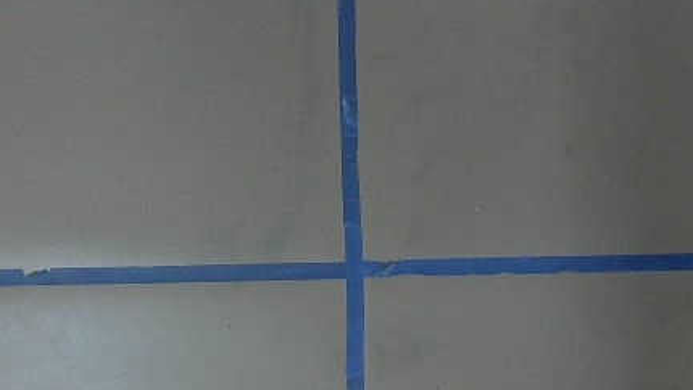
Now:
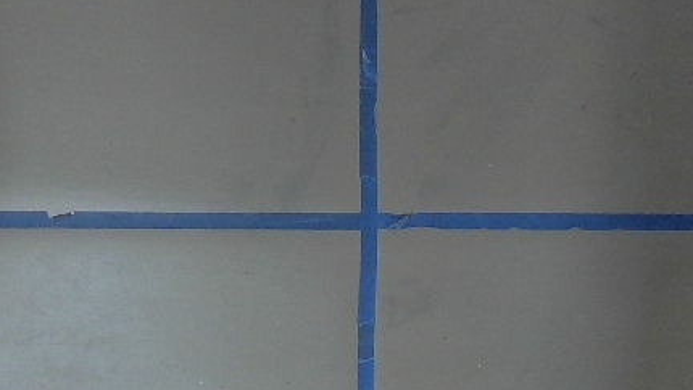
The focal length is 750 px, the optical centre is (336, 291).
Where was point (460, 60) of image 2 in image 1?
[442, 104]
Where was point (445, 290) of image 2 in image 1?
[436, 339]
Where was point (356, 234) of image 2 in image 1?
[342, 283]
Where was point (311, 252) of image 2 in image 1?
[296, 303]
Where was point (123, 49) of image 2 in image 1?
[99, 102]
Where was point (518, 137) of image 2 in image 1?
[504, 180]
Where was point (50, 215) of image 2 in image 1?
[26, 272]
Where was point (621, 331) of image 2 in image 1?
[619, 376]
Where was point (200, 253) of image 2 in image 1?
[181, 308]
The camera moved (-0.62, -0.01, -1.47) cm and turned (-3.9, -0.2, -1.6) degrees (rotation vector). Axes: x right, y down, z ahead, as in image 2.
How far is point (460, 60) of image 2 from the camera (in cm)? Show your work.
Match in image 1: (442, 104)
Lens distortion: small
With the camera's turn undone = (442, 104) rotated by (3.9, 0.2, 1.6) degrees = (453, 52)
Parallax in y = 52 - 60 = -8 px, too small to triangulate
Estimated depth ~ 43.1 cm
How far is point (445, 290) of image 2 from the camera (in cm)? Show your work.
Match in image 1: (436, 339)
Lens distortion: small
With the camera's turn undone = (436, 339) rotated by (3.9, 0.2, 1.6) degrees = (438, 291)
Parallax in x = 438 - 445 = -7 px, too small to triangulate
Estimated depth ~ 45.0 cm
